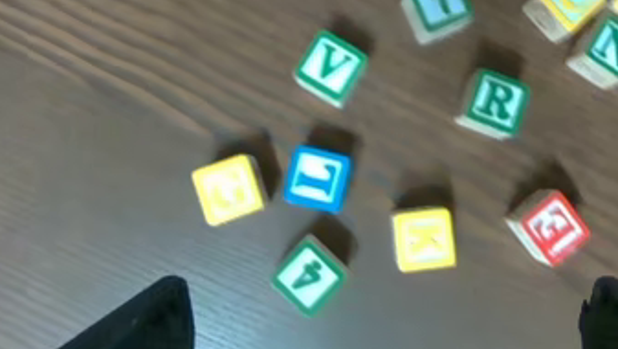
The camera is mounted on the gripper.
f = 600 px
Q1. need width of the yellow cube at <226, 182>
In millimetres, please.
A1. 32

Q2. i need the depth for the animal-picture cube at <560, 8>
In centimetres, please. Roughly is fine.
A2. 34

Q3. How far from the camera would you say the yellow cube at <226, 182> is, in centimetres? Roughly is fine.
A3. 31

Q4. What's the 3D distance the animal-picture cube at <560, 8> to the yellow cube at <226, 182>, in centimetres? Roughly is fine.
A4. 21

